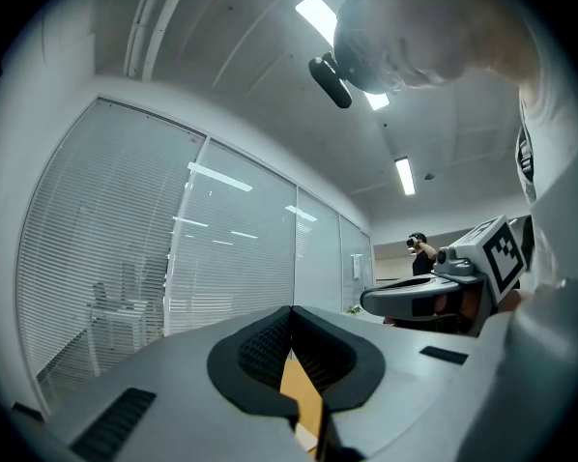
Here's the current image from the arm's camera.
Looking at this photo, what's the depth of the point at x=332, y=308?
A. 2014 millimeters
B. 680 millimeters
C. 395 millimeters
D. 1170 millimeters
A
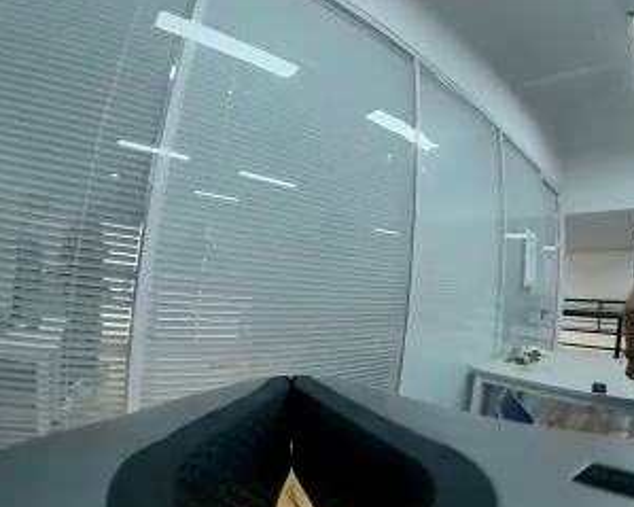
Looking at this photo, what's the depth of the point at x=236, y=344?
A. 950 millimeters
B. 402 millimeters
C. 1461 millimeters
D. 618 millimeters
A
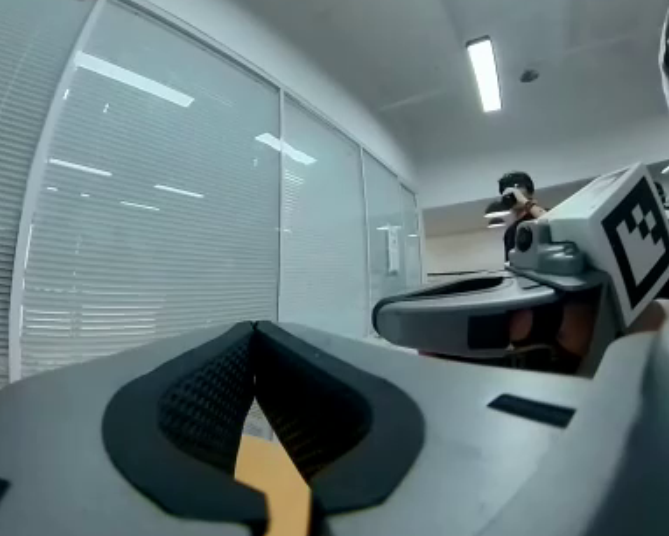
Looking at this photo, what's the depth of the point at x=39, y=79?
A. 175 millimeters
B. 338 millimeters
B
